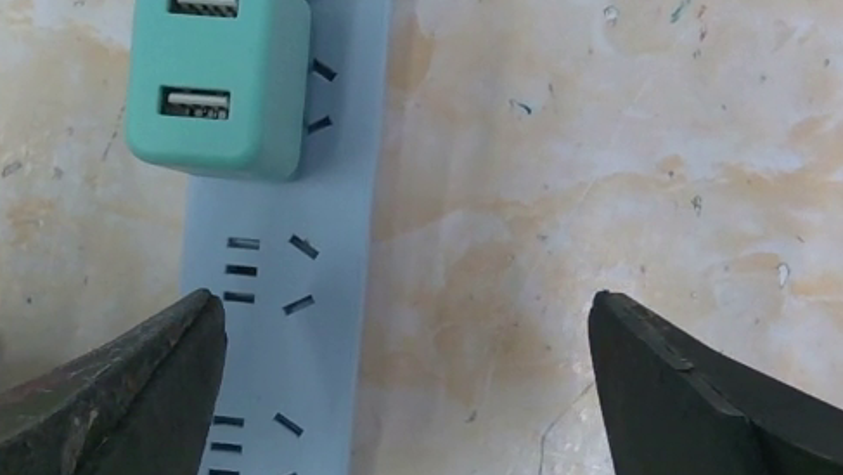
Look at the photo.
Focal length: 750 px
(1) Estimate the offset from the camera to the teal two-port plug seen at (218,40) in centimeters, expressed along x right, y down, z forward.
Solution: (-3.7, -2.8, 13.1)
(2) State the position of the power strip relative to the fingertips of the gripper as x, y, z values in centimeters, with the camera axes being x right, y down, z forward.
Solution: (-3.2, -0.8, 2.7)
